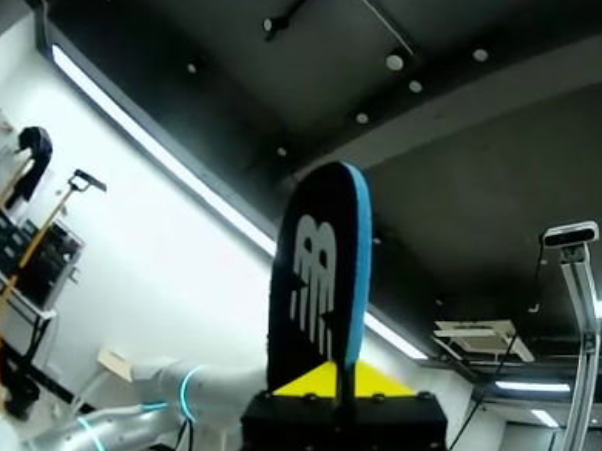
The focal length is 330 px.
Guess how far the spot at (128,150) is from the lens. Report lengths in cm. 299.6 cm
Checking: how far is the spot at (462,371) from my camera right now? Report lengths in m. 3.996 m
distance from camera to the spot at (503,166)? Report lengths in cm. 205.8 cm
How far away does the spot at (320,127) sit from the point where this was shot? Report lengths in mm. 2821 mm
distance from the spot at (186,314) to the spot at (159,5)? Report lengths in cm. 306.1 cm
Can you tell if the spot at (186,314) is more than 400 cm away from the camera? No
